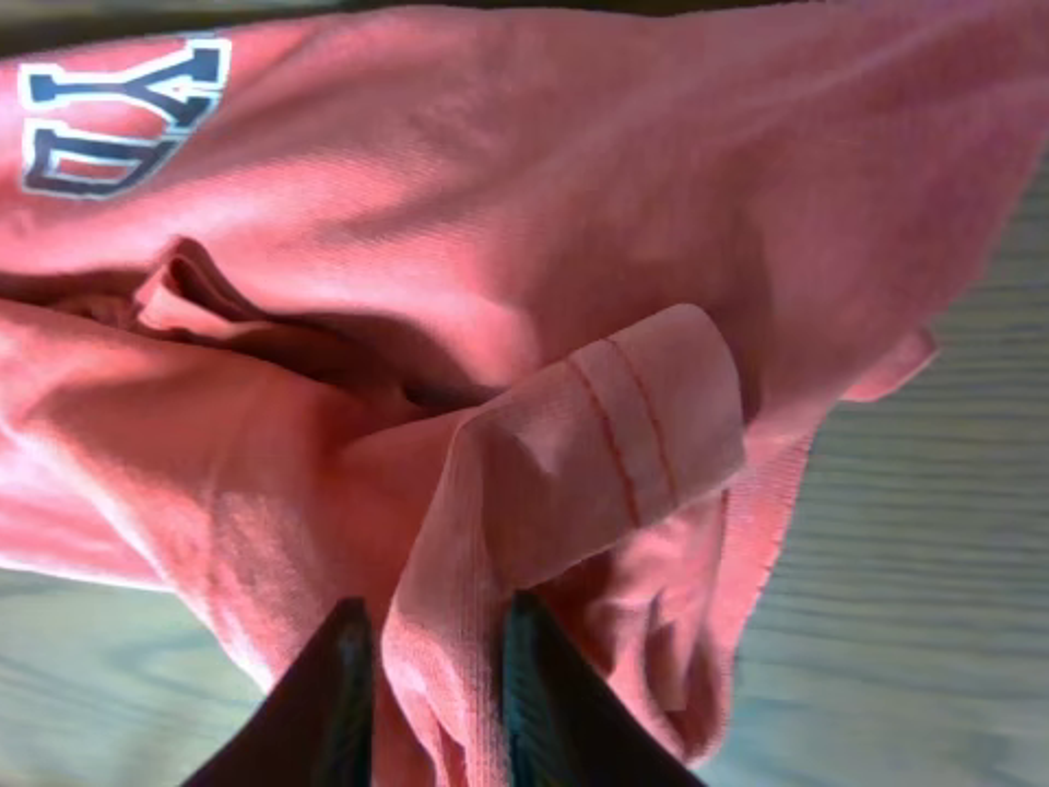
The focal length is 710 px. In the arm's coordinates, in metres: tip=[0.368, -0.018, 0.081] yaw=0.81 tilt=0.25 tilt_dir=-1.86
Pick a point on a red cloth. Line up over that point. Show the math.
Red cloth: pixel (492, 263)
Spot straight below the gripper: (509, 383)
Offset right in the image ≈ -0.005 m
Offset up in the image ≈ 0.027 m
Image right, in the arm's axes = (cos(yaw), sin(yaw)) = (cos(0.81), sin(0.81)) = (0.689, 0.724)
Image up, in the arm's axes = (-sin(yaw), cos(yaw)) = (-0.724, 0.689)
Move = offset right × image right + offset up × image up = -0.005 × (0.689, 0.724) + 0.027 × (-0.724, 0.689) = (-0.023, 0.015) m
Goal = tip + move = (0.368, -0.018) + (-0.023, 0.015) = (0.345, -0.003) m
Distance to move = √((-0.023)² + 0.015²) = 0.027 m
Lined up before moving (within 0.02 m)? 0.027 ≥ 0.02, so no
